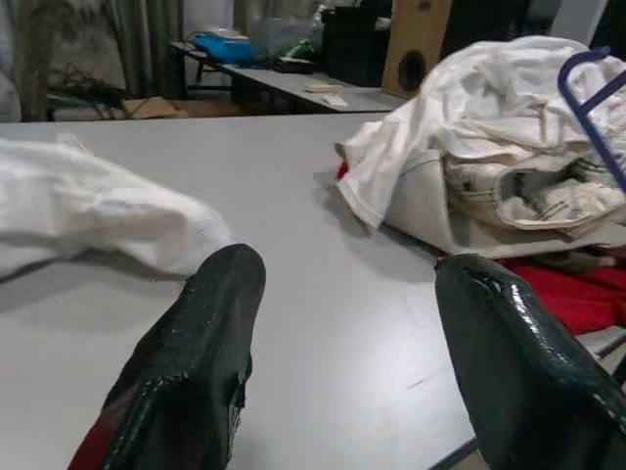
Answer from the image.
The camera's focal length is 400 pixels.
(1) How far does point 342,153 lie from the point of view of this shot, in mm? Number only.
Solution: 492
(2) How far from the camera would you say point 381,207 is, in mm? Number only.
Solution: 391
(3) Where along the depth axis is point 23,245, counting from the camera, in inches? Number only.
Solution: 10.6
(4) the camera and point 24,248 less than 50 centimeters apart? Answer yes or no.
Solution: Yes.
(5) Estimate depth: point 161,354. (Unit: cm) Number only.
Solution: 6.0
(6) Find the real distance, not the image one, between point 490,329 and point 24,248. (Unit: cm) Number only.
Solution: 30.5
